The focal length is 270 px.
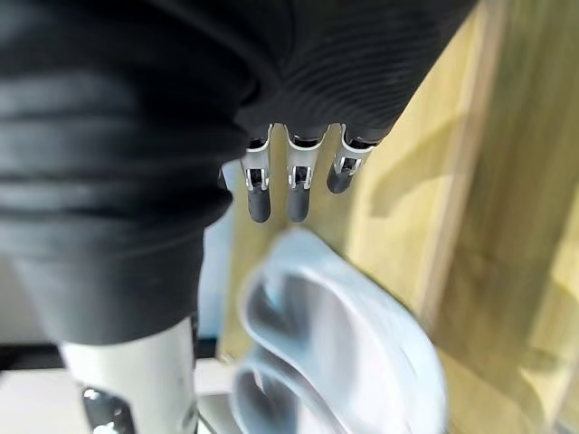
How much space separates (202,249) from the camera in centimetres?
6.0

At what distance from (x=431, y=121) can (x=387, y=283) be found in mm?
87

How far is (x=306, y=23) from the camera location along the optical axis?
0.142 feet

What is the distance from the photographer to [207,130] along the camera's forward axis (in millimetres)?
48

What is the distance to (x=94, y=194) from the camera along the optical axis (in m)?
0.042

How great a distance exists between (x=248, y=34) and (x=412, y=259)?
131 mm

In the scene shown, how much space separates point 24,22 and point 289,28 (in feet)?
0.116

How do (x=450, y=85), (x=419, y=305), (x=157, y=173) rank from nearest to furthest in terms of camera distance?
1. (x=157, y=173)
2. (x=450, y=85)
3. (x=419, y=305)

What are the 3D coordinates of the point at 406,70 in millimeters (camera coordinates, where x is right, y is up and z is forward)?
(28, 35, 61)

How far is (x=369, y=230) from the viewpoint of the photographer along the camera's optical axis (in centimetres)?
16.7

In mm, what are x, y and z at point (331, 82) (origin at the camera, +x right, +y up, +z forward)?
(11, 32, 61)

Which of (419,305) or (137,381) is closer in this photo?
(137,381)

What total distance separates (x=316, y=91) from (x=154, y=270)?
5.2 cm

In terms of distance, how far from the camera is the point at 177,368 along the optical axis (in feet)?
0.193

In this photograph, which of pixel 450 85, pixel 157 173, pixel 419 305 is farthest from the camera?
pixel 419 305

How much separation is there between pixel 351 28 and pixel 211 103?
0.027 m

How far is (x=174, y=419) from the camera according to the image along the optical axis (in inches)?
2.40

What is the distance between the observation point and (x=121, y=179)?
4.2 cm

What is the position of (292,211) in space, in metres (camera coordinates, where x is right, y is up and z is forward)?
(0.007, 0.010, 0.165)

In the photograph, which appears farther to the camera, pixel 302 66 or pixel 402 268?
pixel 402 268

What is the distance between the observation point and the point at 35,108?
3.6 cm

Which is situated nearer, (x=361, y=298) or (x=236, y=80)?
(x=236, y=80)

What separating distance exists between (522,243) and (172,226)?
0.924 ft
